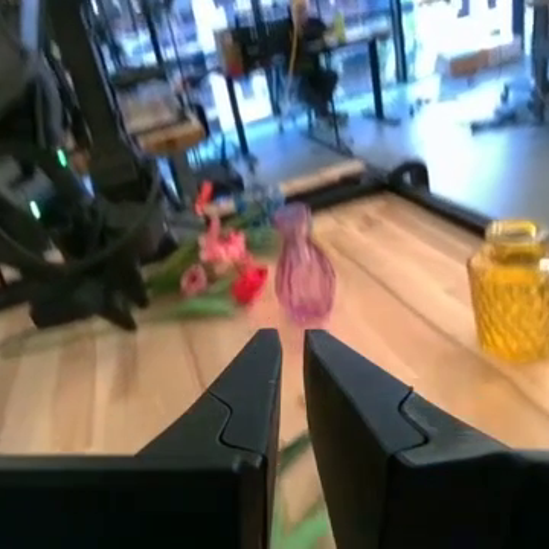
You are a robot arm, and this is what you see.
Distance from the fingertips to the yellow vase at (519, 267): 30.5 cm.
Horizontally, the red flower at (247, 284) is offset from the gripper to the left.
Along where the gripper points, the separation between its tips and the red flower at (247, 284) is 41.2 cm.
